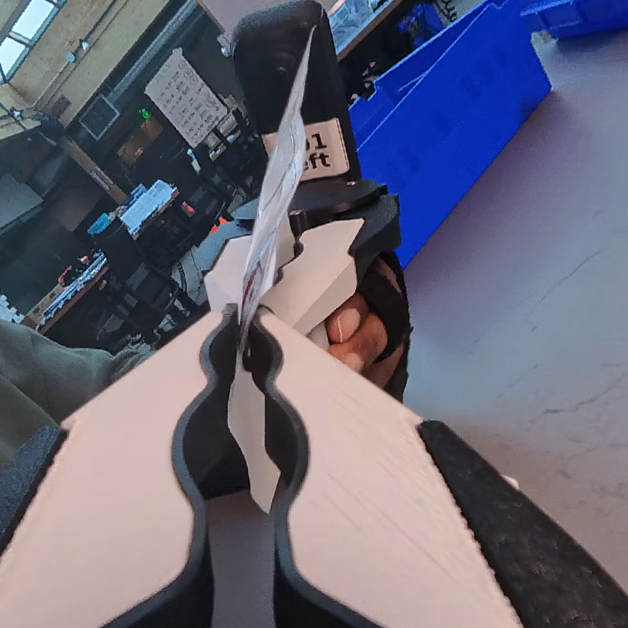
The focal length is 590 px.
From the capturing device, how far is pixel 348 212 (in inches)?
10.87

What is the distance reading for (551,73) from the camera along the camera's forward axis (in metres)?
0.655

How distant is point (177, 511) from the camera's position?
76 millimetres

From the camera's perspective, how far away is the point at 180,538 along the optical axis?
2.82 inches

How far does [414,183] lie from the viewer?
1.724 feet

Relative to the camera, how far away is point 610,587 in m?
0.072

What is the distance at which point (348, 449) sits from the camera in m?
0.090

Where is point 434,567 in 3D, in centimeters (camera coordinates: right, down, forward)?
(1.4, 3.2, 7.2)

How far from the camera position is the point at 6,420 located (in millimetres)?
388

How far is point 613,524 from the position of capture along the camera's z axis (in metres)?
0.211
